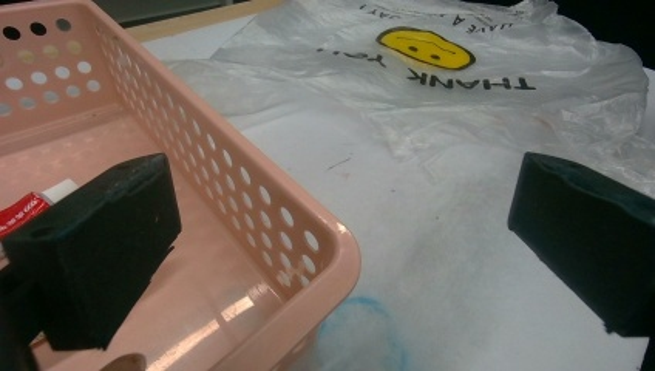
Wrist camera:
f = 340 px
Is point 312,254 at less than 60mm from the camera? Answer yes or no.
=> No
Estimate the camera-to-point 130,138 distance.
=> The camera is 260mm from point 130,138.
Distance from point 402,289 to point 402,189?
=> My estimate is 80mm.
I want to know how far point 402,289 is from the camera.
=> That's 191mm.
